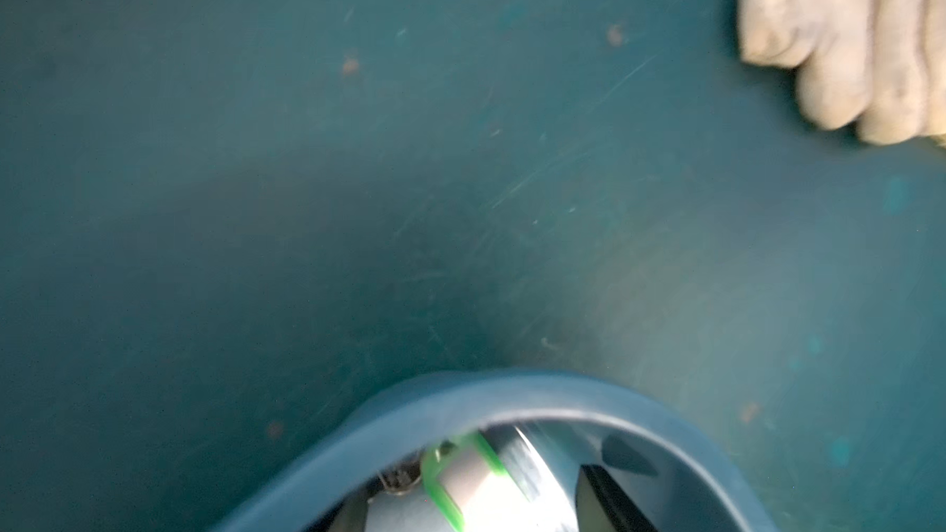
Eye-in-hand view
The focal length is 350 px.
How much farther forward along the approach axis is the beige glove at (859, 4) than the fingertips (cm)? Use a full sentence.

Ignoring sideways offset, the beige glove at (859, 4) is ahead of the fingertips along the approach axis by 10.4 centimeters.

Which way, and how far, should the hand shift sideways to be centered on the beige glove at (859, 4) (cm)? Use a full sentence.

The side offset from the fingertips to the beige glove at (859, 4) works out to 15.1 centimeters right.

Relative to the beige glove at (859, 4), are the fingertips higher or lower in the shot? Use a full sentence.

In the shot, the fingertips appear lower than the beige glove at (859, 4).

